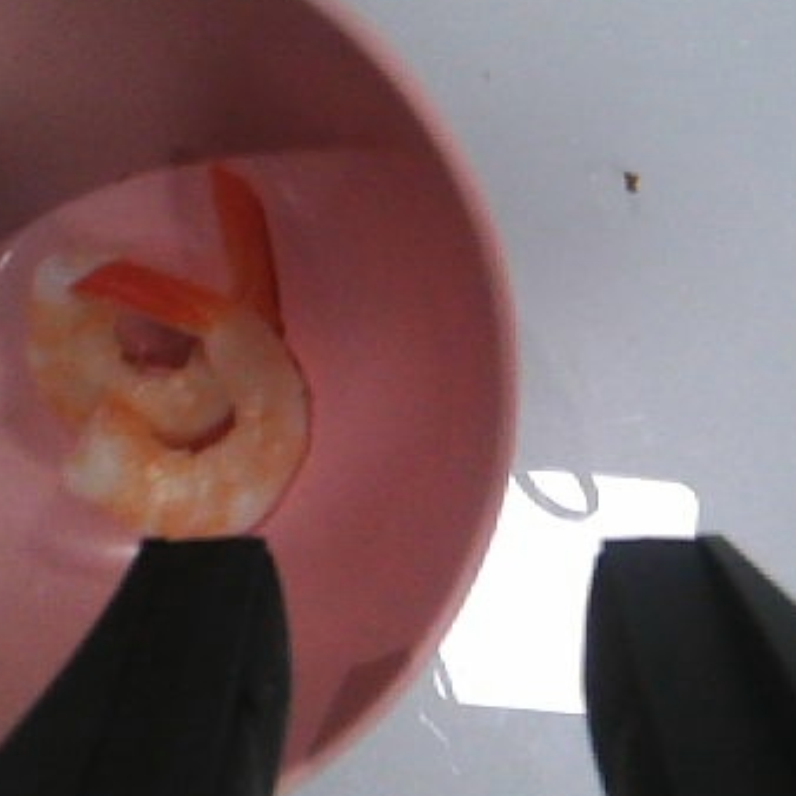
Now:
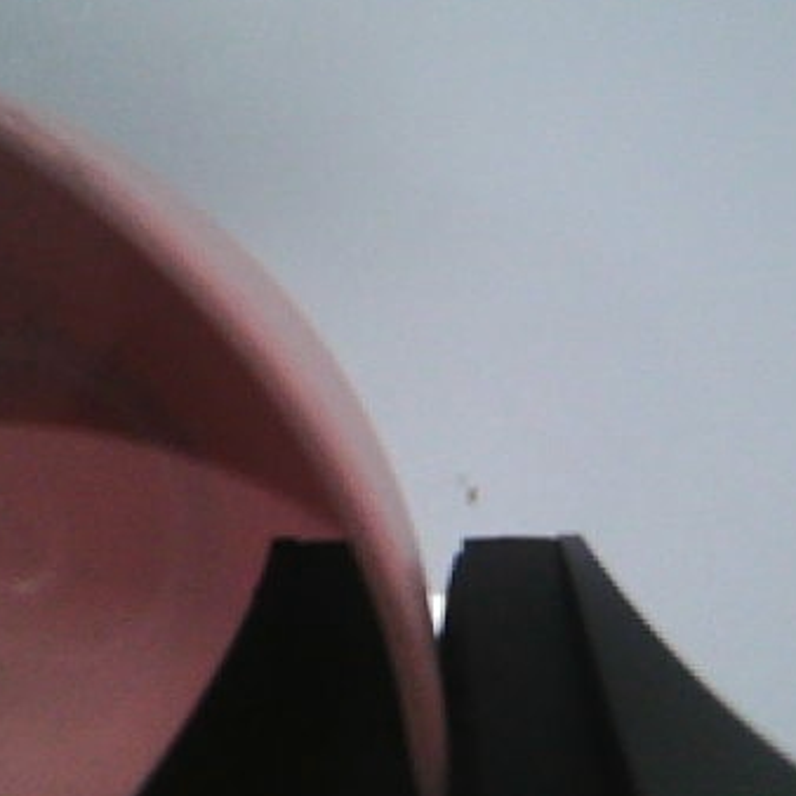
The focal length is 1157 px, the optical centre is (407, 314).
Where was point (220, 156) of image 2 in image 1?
out of view
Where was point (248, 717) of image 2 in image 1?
on the gripper
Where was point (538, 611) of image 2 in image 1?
on the gripper
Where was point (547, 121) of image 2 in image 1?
out of view
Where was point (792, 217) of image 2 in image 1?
out of view
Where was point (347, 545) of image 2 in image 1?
on the gripper
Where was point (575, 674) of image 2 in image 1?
on the gripper
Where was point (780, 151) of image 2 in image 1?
out of view
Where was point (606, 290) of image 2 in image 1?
out of view
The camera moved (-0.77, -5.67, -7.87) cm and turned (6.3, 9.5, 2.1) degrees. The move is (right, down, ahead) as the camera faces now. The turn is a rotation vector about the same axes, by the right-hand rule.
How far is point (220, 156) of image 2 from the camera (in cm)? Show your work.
In image 1: out of view, so can't triangulate
Depth ≈ 30.1 cm
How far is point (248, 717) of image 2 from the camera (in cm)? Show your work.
In image 1: it moves with the camera, so can't triangulate
Depth ≈ 8.2 cm
